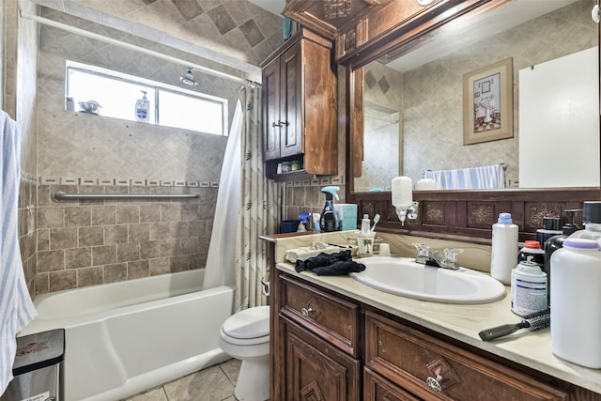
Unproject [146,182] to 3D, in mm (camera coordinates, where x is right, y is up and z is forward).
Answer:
(-1378, 160, 2289)

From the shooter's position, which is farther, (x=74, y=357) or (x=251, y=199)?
(x=251, y=199)

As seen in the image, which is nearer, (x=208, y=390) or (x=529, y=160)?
(x=529, y=160)

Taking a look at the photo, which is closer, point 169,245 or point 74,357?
point 74,357

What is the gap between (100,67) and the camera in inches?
82.3

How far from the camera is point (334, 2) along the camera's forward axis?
143cm

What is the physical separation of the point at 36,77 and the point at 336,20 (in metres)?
2.12

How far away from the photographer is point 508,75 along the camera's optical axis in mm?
1014

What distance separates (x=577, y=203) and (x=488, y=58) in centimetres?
66

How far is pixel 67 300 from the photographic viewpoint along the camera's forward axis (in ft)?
6.13

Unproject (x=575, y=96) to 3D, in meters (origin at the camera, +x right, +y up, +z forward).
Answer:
(0.95, 0.36, 0.88)

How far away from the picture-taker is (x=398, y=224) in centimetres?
137

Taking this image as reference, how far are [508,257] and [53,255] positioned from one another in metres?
2.77

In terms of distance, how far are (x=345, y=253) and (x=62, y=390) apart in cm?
163

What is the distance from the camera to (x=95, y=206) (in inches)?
81.4

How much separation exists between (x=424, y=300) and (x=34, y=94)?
2.62 m

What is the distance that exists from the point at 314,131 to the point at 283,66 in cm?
56

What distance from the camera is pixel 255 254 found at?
2.05 m

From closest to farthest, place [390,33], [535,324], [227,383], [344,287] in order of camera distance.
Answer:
1. [535,324]
2. [344,287]
3. [390,33]
4. [227,383]

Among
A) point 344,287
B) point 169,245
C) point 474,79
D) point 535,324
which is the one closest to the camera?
point 535,324

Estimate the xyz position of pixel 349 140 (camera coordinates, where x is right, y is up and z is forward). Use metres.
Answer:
(0.32, 0.39, 1.65)

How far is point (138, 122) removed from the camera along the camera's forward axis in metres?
2.25

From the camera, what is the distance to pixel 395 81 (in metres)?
1.40
